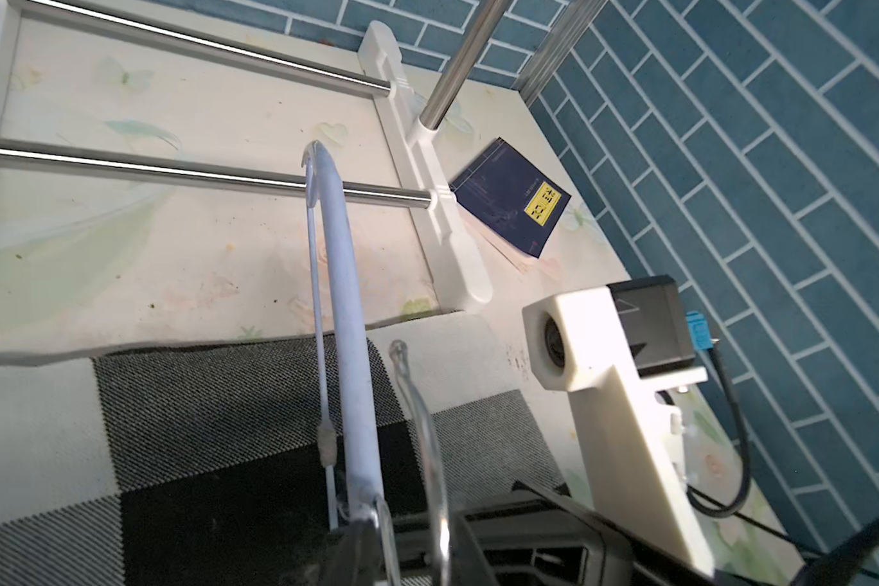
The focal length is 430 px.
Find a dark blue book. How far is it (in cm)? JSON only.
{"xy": [504, 189], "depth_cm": 55.1}
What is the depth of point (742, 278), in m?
0.54
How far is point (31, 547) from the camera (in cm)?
19.7
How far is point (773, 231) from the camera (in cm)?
50.5
